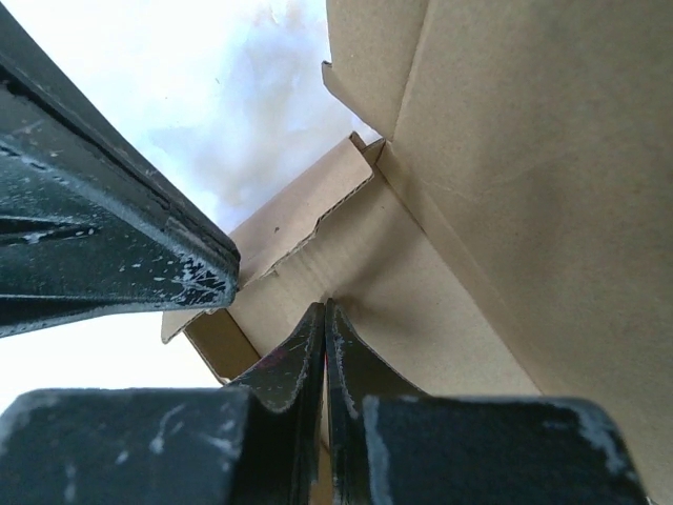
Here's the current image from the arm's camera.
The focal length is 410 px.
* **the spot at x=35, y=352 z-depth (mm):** 185
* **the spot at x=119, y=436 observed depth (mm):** 31
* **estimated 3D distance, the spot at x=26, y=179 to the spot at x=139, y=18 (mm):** 121
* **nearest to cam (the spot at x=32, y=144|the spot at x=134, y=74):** spot at x=32, y=144
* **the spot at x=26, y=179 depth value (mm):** 71
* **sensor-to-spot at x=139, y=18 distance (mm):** 159
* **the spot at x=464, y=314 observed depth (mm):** 144
